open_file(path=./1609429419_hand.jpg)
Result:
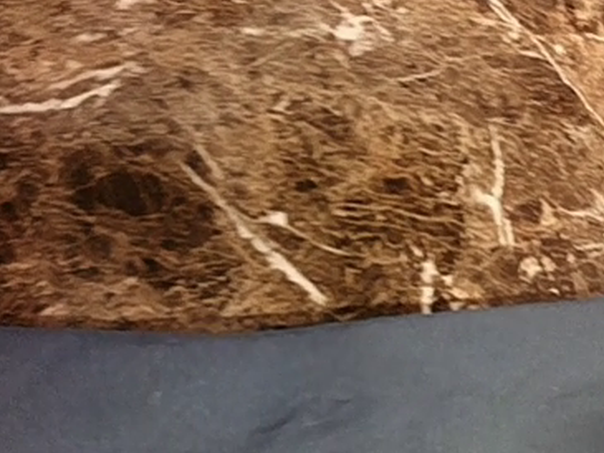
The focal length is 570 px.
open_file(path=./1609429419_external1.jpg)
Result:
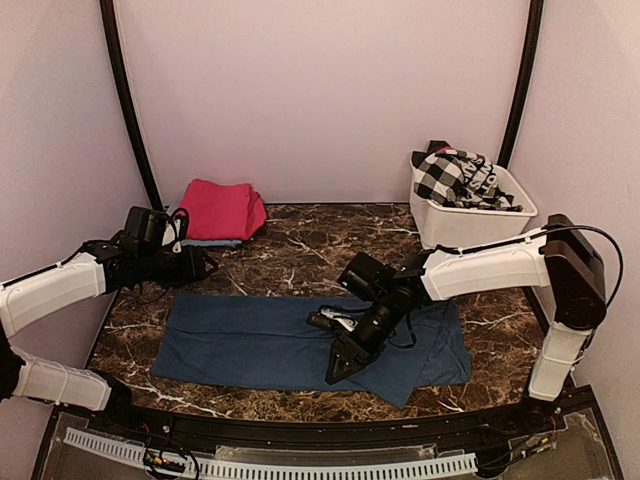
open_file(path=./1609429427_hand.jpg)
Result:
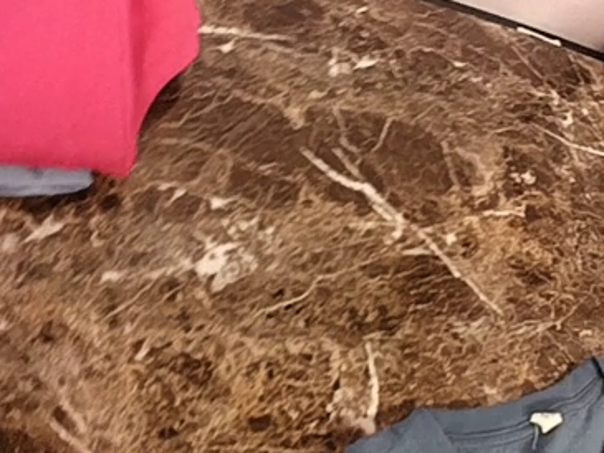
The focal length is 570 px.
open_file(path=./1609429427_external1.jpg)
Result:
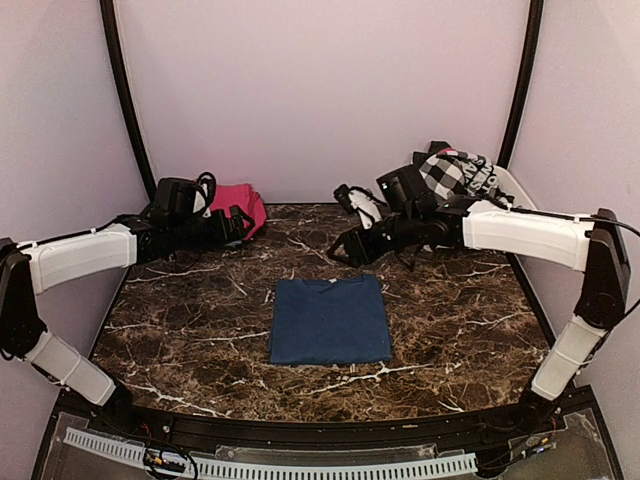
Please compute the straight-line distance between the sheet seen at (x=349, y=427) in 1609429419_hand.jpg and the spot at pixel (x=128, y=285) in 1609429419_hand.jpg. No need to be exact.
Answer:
approximately 111mm
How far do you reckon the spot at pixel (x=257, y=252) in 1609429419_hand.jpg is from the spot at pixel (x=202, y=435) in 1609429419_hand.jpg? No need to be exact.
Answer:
approximately 80mm
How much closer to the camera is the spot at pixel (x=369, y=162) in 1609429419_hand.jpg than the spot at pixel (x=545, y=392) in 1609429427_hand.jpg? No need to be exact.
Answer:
62mm
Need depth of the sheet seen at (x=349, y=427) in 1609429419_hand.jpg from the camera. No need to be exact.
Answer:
approximately 237mm
